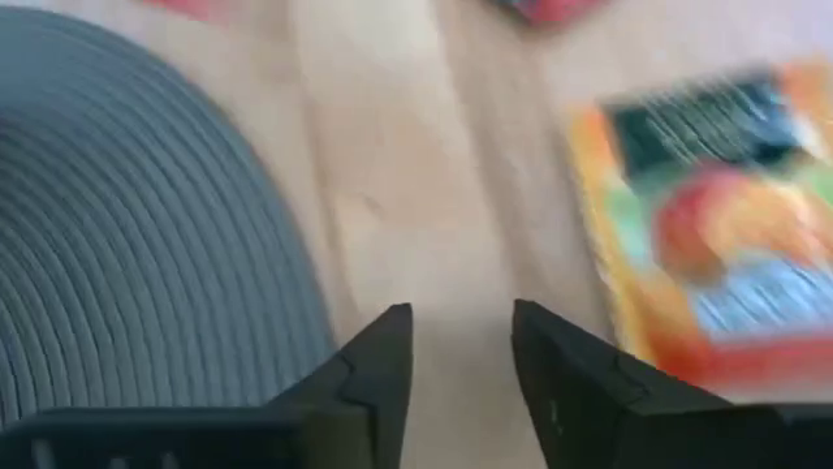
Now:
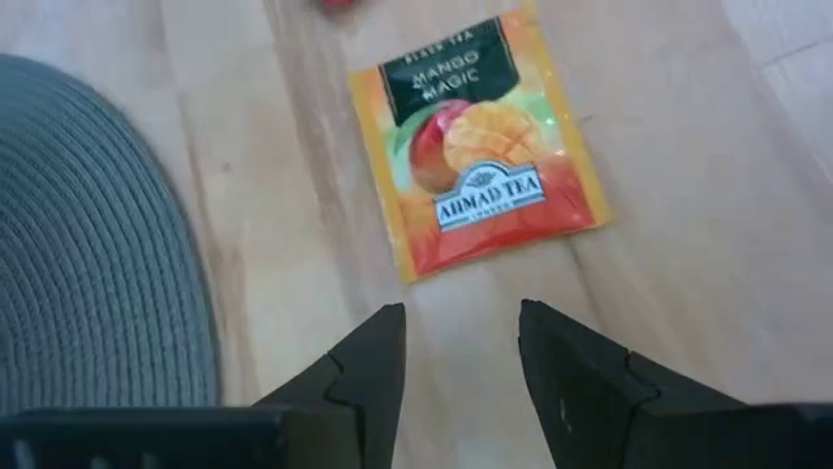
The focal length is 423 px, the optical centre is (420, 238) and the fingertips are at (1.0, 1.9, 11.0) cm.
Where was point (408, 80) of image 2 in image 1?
[653, 136]
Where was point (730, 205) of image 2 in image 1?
out of view
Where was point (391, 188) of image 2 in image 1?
[620, 267]
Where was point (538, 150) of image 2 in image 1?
out of view
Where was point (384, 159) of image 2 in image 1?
[613, 230]
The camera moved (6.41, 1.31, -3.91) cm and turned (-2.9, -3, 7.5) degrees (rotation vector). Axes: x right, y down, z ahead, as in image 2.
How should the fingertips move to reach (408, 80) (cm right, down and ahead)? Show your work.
Same point in image 1: (653, 136)
Lens distortion: small
With the camera's turn undone = (653, 136) rotated by (2.9, 3, -7.5) degrees = (669, 77)
Shift in x = 669 - 408 = 261 px
Pixels from centre = 669 - 420 = 249 px
Depth = (focal length * move right - pixels from centre * move ahead) / shift = (423 * 6.41 - 249 * (-3.91)) / 261 = (2711.43 - (-973.59)) / 261 = 3685.02 / 261 = 14.1 cm
Right of the camera = (x - centre x) * depth / focal length = (408 - 420) * 14.1 / 423 = -0.4 cm
Down from the camera = (y - centre y) * depth / focal length = (80 - 238) * 14.1 / 423 = -5.3 cm
Offset = (right, down, depth) - fingertips = (-0.4, -5.3, 14.1) - (1.0, 1.9, 11.0) = (-1.4, -7.2, 3.1) cm
Between the fingers? no
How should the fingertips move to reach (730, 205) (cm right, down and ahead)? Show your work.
Same point in image 1: out of view, so can't triangulate
Estimated depth ~ 11.3 cm
Right of the camera = (x - centre x) * depth / focal length = (730 - 420) * 11.3 / 423 = 8.3 cm
Down from the camera = (y - centre y) * depth / focal length = (205 - 238) * 11.3 / 423 = -0.9 cm
Offset = (right, down, depth) - fingertips = (8.3, -0.9, 11.3) - (1.0, 1.9, 11.0) = (7.3, -2.8, 0.3) cm
Between the fingers? no
